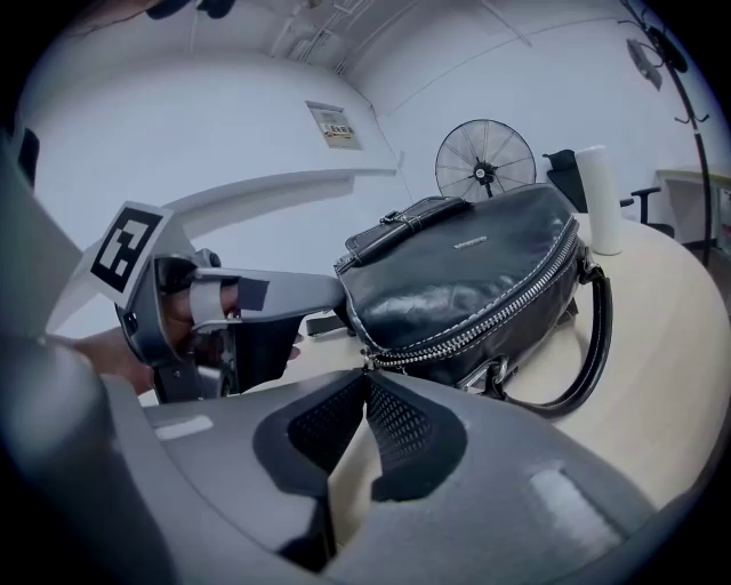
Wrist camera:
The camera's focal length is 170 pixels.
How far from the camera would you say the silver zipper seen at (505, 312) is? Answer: 7.0cm
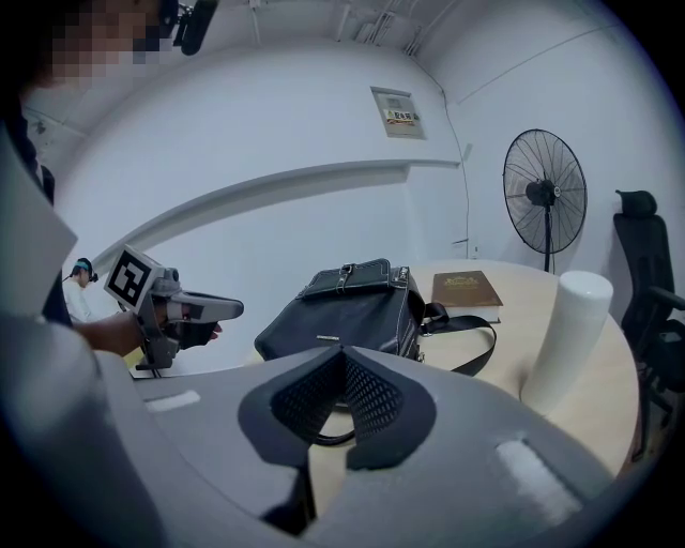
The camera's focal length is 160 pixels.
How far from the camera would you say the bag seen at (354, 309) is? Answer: 24.8cm
